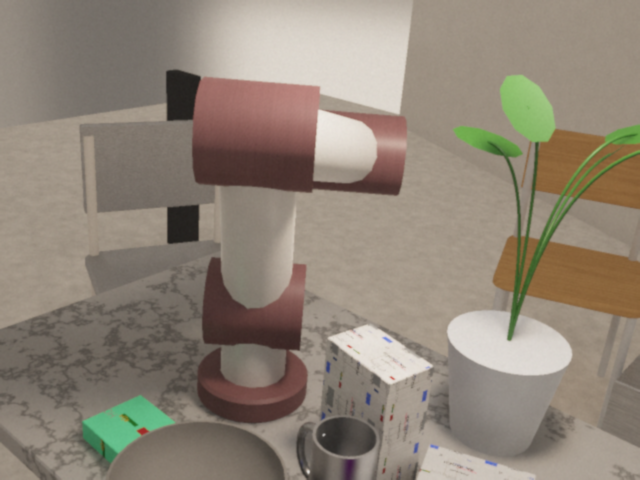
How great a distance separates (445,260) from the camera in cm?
344.9

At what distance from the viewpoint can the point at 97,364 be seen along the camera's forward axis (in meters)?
1.003

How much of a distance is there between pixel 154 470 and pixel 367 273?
8.168ft

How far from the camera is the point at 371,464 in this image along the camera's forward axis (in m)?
0.719

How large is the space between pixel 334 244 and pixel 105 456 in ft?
8.914

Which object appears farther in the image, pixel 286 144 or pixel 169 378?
pixel 169 378

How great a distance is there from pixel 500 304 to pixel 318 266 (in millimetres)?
1176

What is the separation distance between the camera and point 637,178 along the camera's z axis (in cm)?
235.3

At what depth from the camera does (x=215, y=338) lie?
888mm

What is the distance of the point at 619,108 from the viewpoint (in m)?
3.766

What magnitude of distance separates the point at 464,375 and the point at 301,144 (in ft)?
1.146

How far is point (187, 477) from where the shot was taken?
0.808 m

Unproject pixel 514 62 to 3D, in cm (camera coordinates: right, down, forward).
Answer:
(118.4, -108.0, 446.0)

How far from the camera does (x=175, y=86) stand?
3053mm

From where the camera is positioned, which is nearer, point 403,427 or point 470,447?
point 403,427

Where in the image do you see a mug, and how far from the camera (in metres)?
(340,442), 0.773 metres

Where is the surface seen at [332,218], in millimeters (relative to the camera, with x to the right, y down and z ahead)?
(65, -112, 3830)

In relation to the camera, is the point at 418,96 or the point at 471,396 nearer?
the point at 471,396
